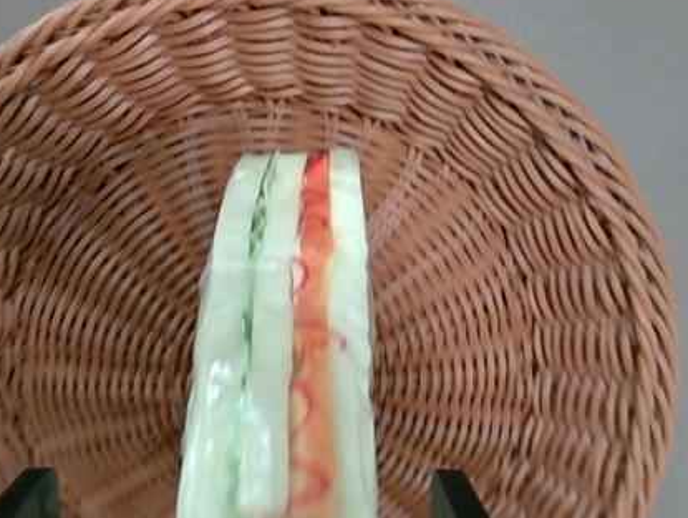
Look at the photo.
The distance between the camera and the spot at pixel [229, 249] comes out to 21.1 centimeters.
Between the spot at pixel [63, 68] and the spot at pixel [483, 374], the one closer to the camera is the spot at pixel [63, 68].
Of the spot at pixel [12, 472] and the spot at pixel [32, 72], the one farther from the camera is the spot at pixel [12, 472].
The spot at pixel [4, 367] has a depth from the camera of 25.9 centimeters.
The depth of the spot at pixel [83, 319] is 26.0 centimeters.
